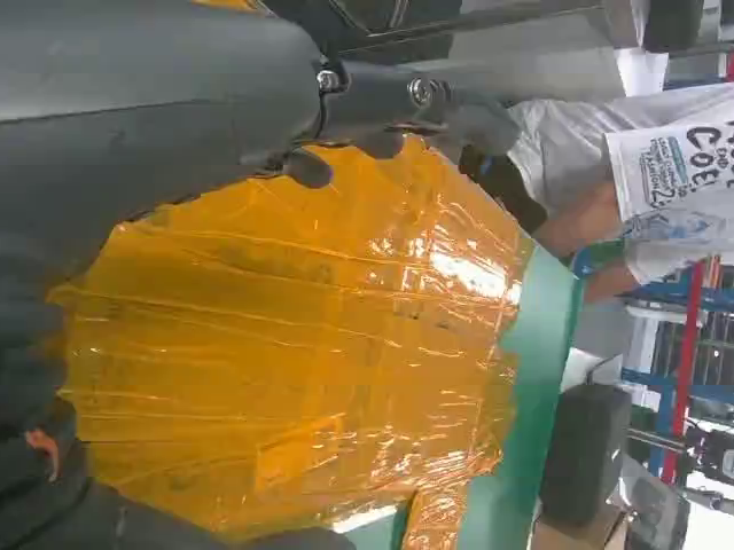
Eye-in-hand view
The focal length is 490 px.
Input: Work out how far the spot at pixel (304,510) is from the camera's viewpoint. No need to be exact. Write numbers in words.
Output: three hundred fifty-two millimetres
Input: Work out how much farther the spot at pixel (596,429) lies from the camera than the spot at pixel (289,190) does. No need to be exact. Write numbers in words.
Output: five hundred eighteen millimetres
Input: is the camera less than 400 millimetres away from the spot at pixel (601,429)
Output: no
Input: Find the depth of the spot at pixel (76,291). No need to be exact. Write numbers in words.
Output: two hundred twenty-two millimetres
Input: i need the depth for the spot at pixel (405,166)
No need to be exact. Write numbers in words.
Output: three hundred ninety-seven millimetres
